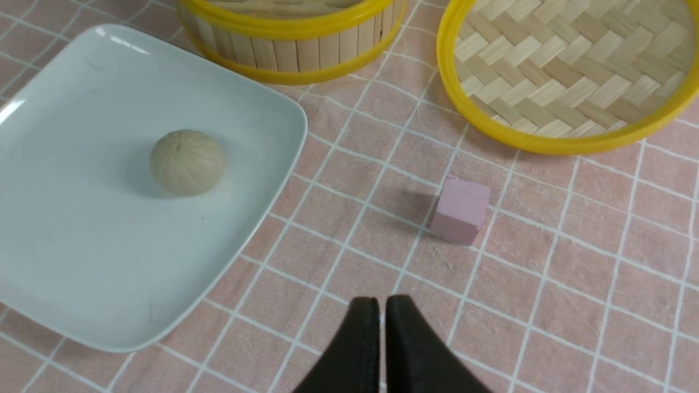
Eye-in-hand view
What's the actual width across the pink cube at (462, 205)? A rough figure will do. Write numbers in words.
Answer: Thirty-four millimetres
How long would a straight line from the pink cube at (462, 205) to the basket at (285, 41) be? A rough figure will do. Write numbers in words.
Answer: One hundred ninety-seven millimetres
